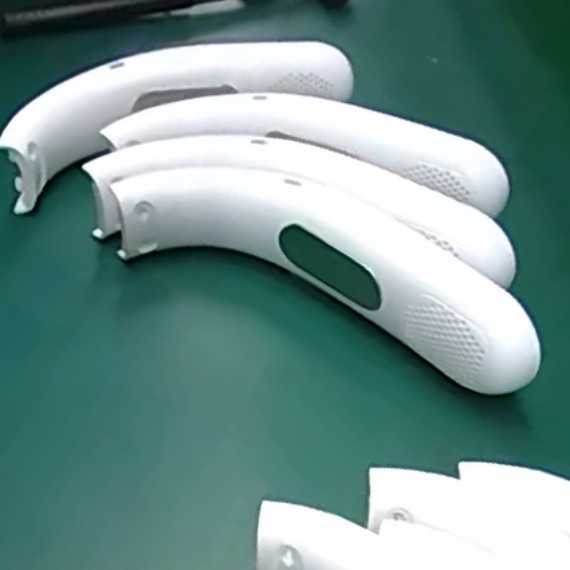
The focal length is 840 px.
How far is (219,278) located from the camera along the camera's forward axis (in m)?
0.409

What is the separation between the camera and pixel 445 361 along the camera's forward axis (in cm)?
35.8

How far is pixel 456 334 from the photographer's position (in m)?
0.342

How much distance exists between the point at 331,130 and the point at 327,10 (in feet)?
0.804

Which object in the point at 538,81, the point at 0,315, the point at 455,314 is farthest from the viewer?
the point at 538,81

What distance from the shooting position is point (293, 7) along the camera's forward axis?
0.636 m

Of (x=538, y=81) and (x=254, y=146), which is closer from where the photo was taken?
(x=254, y=146)

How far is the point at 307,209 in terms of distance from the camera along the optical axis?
1.231ft

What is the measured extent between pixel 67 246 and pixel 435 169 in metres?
0.186

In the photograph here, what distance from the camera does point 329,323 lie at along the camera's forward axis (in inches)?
15.30

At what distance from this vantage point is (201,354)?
14.83 inches

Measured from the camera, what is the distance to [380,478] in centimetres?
27.8

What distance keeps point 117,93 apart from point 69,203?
6.8 centimetres

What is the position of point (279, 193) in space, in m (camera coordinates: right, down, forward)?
(-0.002, -0.041, 0.383)

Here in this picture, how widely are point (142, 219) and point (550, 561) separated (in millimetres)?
239

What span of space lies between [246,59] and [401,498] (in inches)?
11.23

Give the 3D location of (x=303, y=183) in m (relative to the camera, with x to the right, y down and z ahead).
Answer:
(0.009, -0.046, 0.384)

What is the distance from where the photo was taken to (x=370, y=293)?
36.8 centimetres

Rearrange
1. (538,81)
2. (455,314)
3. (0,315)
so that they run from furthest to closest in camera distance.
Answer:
(538,81)
(0,315)
(455,314)

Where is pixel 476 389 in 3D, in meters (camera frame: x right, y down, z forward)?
(0.082, 0.045, 0.356)

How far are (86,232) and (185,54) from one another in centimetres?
11.7

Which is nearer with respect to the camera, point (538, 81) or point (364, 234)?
point (364, 234)

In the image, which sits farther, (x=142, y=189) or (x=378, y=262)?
(x=142, y=189)
